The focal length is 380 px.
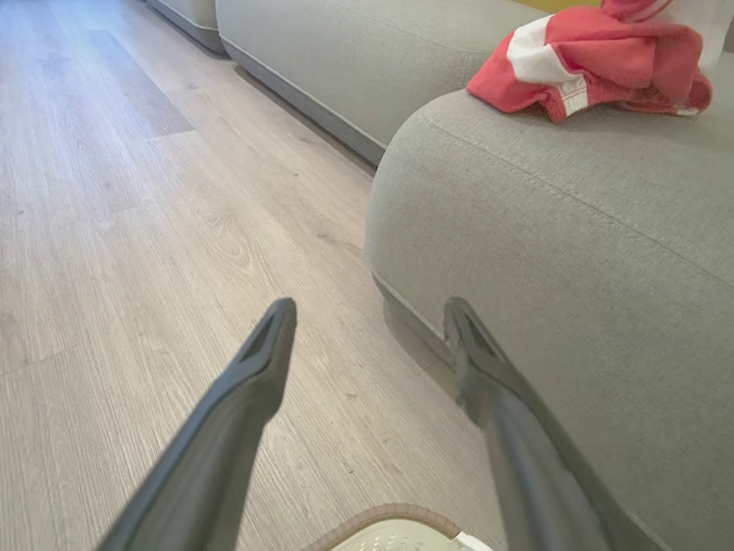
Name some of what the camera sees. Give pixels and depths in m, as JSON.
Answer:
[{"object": "grey-green seat", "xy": [619, 230], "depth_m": 0.285}, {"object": "red clothing", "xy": [596, 64], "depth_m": 0.301}]

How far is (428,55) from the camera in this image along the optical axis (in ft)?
2.15

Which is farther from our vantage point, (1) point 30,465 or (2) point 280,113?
(2) point 280,113

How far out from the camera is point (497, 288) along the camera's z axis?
0.36 meters

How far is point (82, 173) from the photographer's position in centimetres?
85.3

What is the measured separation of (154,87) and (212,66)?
0.28m

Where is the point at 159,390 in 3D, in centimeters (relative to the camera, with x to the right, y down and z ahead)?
(-28.0, 15.5, 51.1)

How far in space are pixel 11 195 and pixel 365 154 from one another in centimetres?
76.4

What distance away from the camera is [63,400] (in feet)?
1.60

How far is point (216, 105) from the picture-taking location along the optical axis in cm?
117.5

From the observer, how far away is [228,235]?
74.6cm

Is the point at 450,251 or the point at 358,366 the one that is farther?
the point at 358,366

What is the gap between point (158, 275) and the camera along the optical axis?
0.65 meters

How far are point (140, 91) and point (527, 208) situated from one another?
4.470 feet

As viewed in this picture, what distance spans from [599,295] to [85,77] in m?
1.67

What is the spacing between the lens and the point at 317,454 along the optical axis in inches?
18.56

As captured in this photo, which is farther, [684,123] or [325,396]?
[325,396]

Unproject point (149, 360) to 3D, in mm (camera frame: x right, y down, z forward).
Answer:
(-310, 121, 540)
